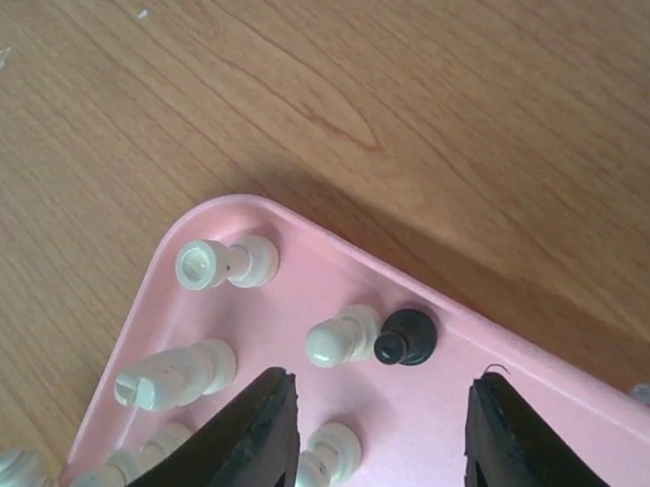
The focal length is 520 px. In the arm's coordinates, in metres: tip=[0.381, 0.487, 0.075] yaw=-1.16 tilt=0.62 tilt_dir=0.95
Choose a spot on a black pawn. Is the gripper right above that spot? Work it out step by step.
Black pawn: pixel (406, 337)
Spot straight below the gripper: (452, 351)
Gap right in the image ~ -0.008 m
Gap up in the image ~ 0.006 m
Image right, in the arm's axes = (cos(yaw), sin(yaw)) = (cos(-1.16), sin(-1.16)) = (0.399, -0.917)
Image up, in the arm's axes = (-sin(yaw), cos(yaw)) = (0.917, 0.399)
Move = gap right * image right + gap up * image up = -0.008 * (0.399, -0.917) + 0.006 * (0.917, 0.399) = (0.002, 0.010) m
New position = tip + move = (0.381, 0.487) + (0.002, 0.010) = (0.383, 0.497) m
Length of the move = sqrt(0.002**2 + 0.010**2) = 0.010 m
Lined up (within 0.02 m)? 0.010 < 0.02, so yes
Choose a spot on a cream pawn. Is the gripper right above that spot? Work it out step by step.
Cream pawn: pixel (341, 337)
Spot straight below the gripper: (452, 351)
Gap right in the image ~ -0.023 m
Gap up in the image ~ 0.006 m
Image right, in the arm's axes = (cos(yaw), sin(yaw)) = (cos(-1.16), sin(-1.16)) = (0.399, -0.917)
Image up, in the arm's axes = (-sin(yaw), cos(yaw)) = (0.917, 0.399)
Move = gap right * image right + gap up * image up = -0.023 * (0.399, -0.917) + 0.006 * (0.917, 0.399) = (-0.004, 0.023) m
New position = tip + move = (0.381, 0.487) + (-0.004, 0.023) = (0.377, 0.510) m
Length of the move = sqrt((-0.004)**2 + 0.023**2) = 0.023 m
Lined up (within 0.02 m)? 0.023 >= 0.02, so no
